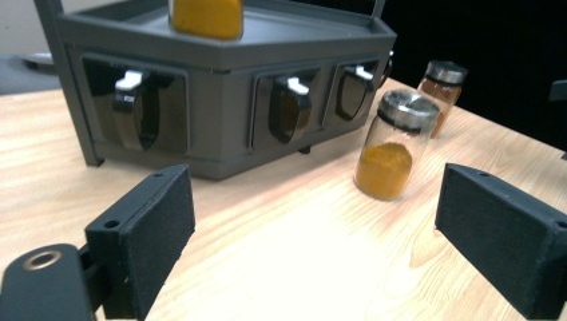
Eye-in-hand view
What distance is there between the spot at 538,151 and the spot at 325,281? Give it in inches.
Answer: 19.7
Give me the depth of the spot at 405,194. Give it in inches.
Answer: 14.1
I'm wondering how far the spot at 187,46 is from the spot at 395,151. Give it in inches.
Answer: 8.9
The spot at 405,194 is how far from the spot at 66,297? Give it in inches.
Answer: 14.2
